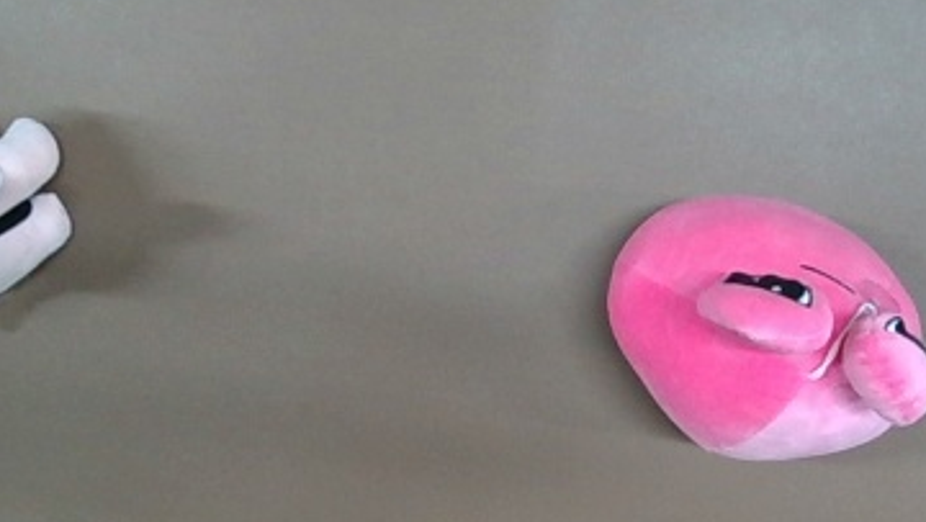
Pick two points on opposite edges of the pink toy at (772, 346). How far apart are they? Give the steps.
Actual span ≈ 15.2 cm
Endpoints: (724, 198), (809, 455)
Apparent span = sqrt((809 - 724)^2 + (455 - 198)^2) = 271 px
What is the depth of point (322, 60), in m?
0.652
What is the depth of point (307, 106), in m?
0.659
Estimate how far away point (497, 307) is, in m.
0.673
